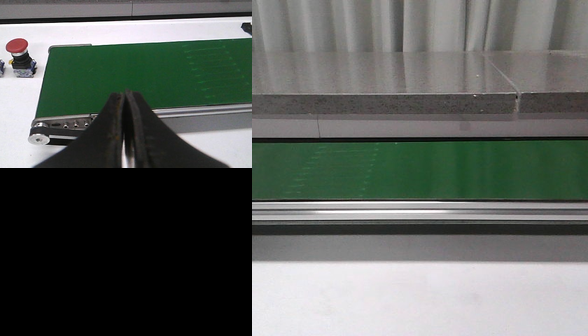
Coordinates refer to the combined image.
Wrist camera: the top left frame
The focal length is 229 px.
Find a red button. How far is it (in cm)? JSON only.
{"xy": [17, 46], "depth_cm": 42.1}
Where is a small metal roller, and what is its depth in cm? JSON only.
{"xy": [39, 139], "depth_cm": 30.4}
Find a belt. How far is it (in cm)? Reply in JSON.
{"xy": [160, 74], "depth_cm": 38.2}
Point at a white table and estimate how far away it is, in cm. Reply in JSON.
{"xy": [6, 107], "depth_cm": 41.0}
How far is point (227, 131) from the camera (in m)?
0.382
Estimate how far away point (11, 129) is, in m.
0.379
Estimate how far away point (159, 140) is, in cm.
7.4
